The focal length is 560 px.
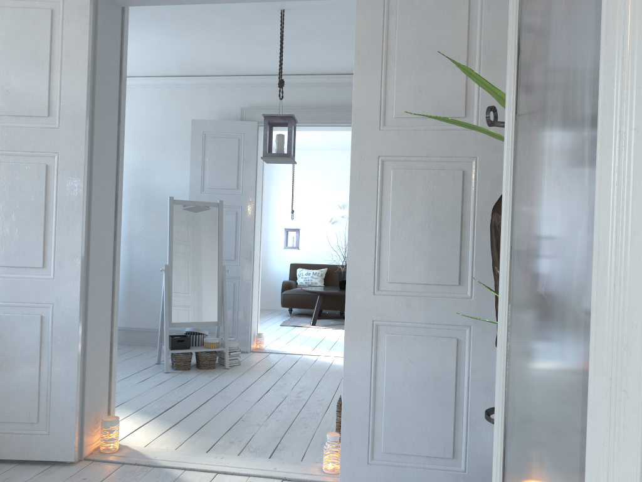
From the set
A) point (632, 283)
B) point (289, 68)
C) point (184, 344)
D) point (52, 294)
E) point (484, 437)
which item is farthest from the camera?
point (289, 68)

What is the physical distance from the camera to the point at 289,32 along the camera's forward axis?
4.49 metres

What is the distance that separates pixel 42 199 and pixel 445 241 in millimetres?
1884

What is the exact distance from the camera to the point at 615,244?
15.4 inches

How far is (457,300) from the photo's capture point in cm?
237

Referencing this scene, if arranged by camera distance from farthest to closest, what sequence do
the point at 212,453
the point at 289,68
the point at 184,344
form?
the point at 289,68 → the point at 184,344 → the point at 212,453

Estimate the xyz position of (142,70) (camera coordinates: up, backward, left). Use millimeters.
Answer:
(1817, -5599, 1803)

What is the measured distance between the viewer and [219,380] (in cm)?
444

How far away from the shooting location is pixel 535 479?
2505mm

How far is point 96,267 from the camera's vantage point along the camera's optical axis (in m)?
2.78

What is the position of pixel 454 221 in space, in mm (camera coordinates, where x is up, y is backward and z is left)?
(125, -2376, -572)

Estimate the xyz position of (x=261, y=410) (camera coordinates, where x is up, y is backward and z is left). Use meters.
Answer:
(-1.05, -3.68, 0.39)

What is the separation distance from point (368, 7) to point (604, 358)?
2328 millimetres

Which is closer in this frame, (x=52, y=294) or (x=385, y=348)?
(x=385, y=348)

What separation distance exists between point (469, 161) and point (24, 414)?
2.37 meters

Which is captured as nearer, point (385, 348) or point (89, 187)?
point (385, 348)

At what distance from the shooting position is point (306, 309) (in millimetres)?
9671

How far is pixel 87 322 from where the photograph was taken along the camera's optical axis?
2.72 metres

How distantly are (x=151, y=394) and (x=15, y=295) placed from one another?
1.57m

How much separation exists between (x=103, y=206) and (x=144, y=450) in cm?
126

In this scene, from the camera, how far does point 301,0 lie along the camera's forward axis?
2.78 m

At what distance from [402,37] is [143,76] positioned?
415 centimetres

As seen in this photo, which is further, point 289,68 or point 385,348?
point 289,68
